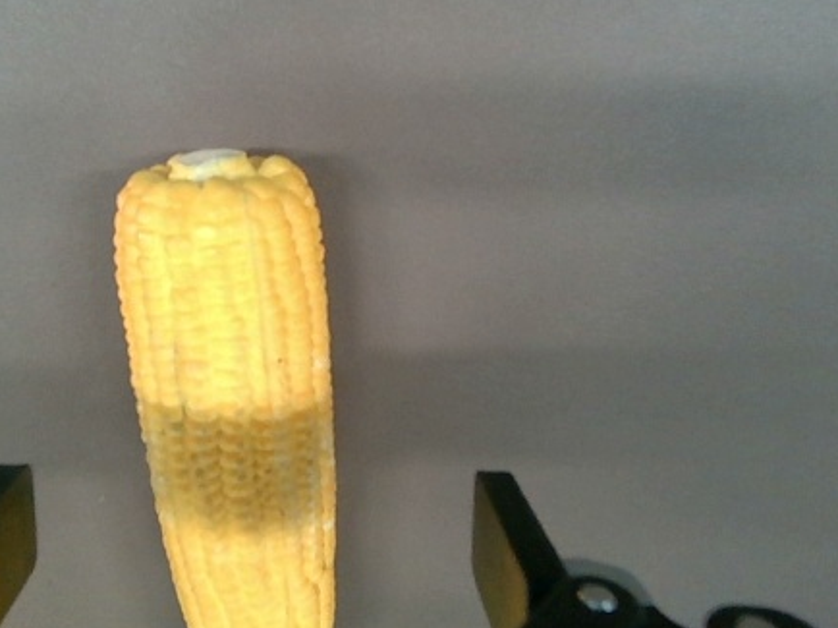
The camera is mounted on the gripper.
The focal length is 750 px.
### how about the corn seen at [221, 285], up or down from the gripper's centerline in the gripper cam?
Up

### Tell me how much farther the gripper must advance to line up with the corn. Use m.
About 0.009 metres

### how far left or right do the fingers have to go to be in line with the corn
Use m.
Left by 0.009 metres

